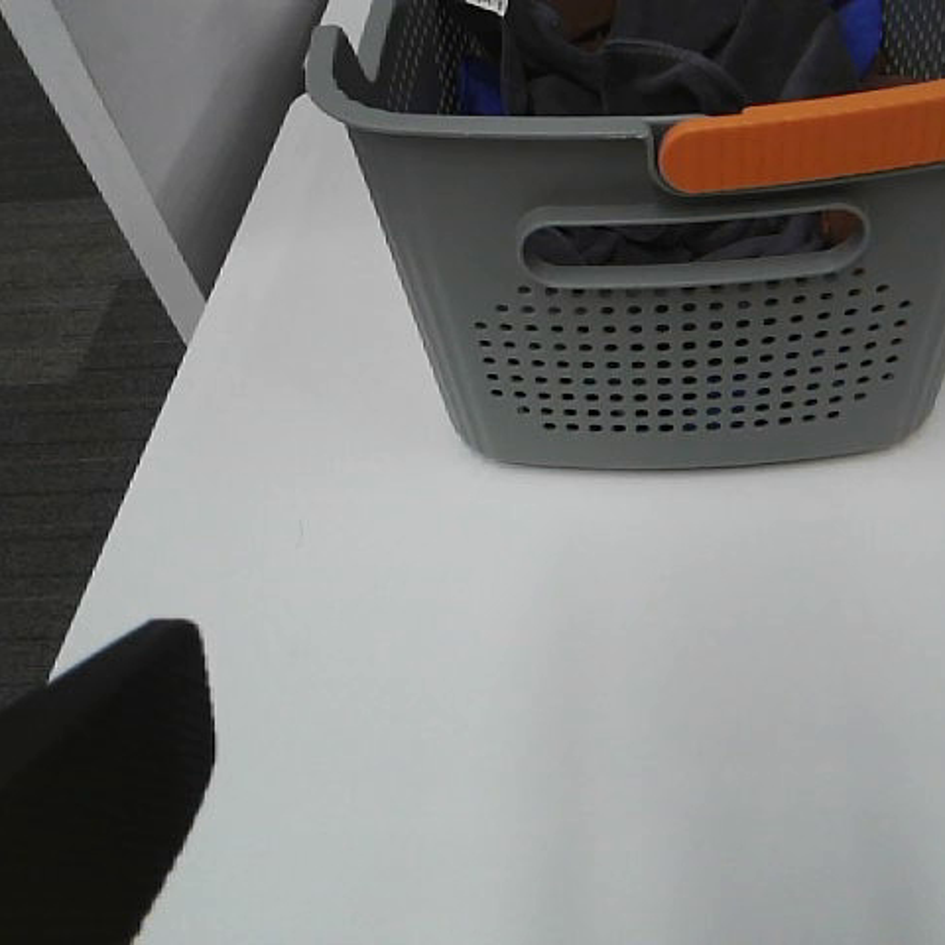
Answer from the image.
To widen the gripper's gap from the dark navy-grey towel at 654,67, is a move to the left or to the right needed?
left
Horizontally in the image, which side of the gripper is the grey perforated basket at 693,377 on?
right
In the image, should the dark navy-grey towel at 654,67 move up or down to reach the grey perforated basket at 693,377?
down
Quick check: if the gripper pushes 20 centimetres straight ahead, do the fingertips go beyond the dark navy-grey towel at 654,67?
nope
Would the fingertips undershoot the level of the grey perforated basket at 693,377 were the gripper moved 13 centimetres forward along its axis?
yep
